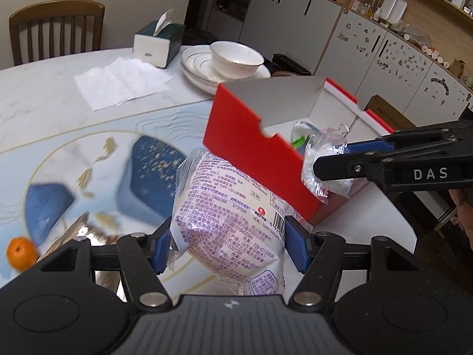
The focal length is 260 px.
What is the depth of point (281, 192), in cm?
31.0
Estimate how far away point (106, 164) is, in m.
0.34
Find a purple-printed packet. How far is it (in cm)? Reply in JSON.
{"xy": [230, 223], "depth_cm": 12.1}
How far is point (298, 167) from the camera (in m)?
0.28
